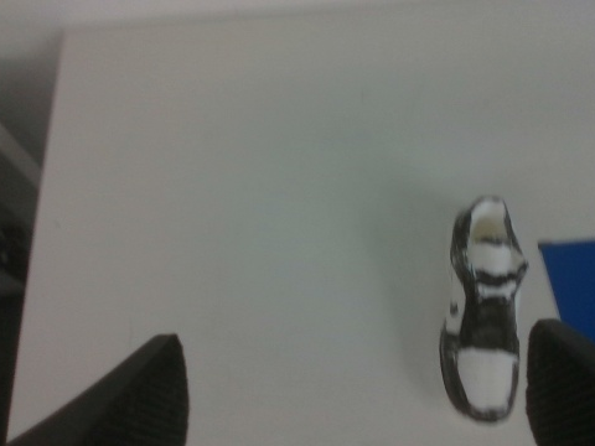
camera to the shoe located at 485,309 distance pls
14.4 inches.
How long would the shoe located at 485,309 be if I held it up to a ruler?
6.0 inches.
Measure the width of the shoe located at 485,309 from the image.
1.7 inches.
